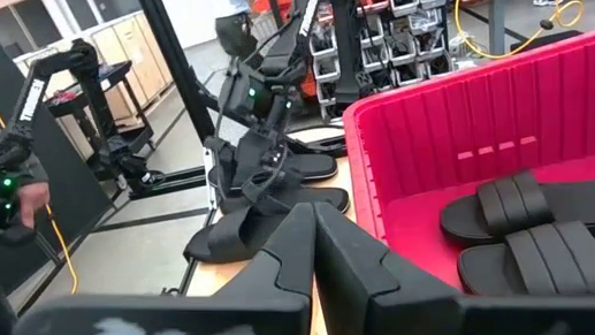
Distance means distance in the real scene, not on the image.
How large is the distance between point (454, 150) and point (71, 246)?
101.69 inches

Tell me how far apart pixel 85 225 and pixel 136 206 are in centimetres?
36.1

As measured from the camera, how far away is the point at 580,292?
395 millimetres

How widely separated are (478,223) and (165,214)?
2284mm

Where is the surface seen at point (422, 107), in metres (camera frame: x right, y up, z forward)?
(0.197, 0.095, 0.596)

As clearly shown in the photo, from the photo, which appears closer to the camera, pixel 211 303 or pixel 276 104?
pixel 211 303

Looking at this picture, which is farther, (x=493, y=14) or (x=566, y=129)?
(x=493, y=14)

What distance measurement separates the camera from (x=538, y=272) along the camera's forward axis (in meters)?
0.431

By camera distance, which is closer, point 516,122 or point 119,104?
point 516,122

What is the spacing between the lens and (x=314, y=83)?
9.017ft

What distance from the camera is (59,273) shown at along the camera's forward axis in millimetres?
2249

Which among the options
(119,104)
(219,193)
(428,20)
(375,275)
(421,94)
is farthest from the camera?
(119,104)

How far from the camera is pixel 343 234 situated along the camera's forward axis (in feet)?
0.269

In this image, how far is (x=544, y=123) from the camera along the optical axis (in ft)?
1.959

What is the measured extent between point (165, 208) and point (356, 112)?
2264mm

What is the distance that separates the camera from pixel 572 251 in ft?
1.412

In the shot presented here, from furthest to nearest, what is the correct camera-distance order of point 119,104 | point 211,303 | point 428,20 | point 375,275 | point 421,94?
point 119,104, point 428,20, point 421,94, point 375,275, point 211,303

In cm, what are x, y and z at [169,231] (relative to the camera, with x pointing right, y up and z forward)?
(-81.2, -40.7, 230.9)

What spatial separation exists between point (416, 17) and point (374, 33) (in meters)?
0.277

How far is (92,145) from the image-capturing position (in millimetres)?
2778

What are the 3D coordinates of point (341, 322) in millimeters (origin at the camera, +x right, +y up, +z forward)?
(9, -32, 77)

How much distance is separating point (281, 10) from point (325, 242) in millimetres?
2609

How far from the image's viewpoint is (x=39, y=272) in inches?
88.33
